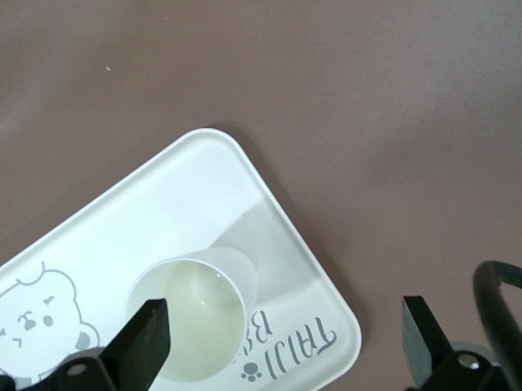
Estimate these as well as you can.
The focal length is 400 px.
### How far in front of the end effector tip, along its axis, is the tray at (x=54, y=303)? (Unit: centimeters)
15.9

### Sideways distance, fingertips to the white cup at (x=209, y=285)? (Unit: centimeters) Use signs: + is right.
-6.9

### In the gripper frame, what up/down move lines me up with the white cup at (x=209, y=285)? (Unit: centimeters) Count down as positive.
6.0

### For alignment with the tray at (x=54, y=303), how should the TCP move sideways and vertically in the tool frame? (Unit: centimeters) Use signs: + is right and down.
(-20.2, 8.0)

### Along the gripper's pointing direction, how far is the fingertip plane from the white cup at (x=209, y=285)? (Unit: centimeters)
14.8

